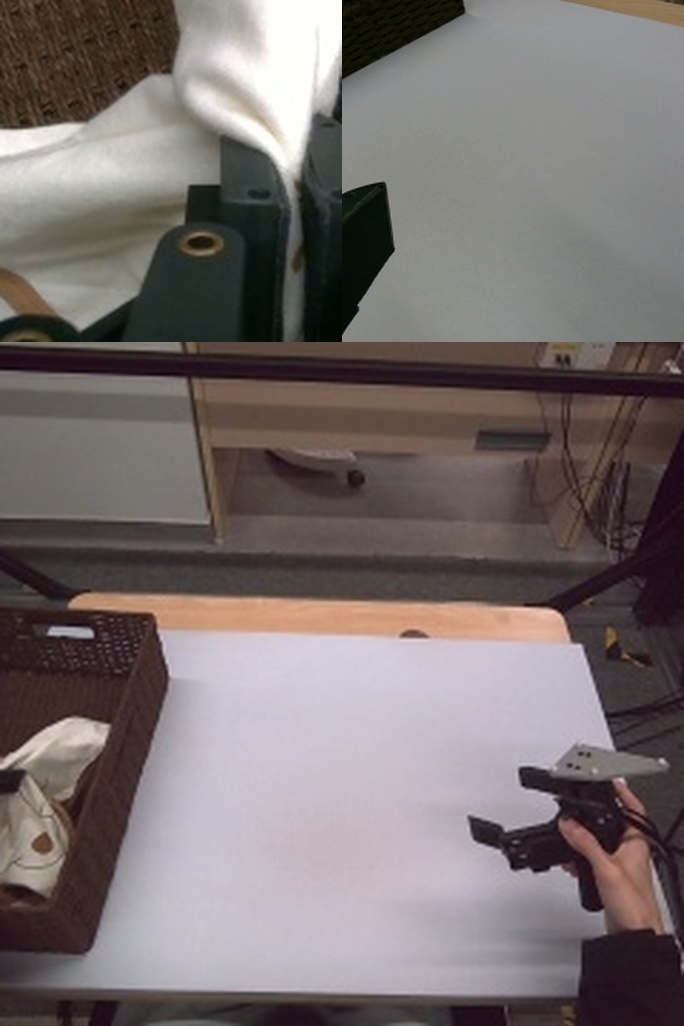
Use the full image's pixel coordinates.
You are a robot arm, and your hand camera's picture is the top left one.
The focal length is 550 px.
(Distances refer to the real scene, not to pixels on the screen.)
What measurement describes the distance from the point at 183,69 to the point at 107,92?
138mm

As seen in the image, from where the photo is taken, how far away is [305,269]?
8.8 centimetres

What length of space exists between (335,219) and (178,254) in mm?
23

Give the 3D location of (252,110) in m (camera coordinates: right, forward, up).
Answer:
(0.014, 0.093, 0.010)

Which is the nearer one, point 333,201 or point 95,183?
point 333,201

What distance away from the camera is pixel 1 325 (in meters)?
0.07

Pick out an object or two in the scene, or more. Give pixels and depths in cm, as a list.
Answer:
- cloth [64,201]: 13.0 cm

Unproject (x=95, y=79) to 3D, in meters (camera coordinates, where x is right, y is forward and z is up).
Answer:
(-0.032, 0.235, 0.039)

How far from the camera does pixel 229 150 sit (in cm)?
9.3

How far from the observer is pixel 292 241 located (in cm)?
9.0

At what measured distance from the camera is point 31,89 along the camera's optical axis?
23.4 centimetres

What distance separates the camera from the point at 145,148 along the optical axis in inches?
4.64

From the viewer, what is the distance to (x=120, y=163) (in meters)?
0.12

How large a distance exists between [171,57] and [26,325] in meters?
0.19

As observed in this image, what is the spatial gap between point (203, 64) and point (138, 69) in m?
0.14

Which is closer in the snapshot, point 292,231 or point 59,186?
point 292,231

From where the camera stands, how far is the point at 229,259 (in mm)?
70
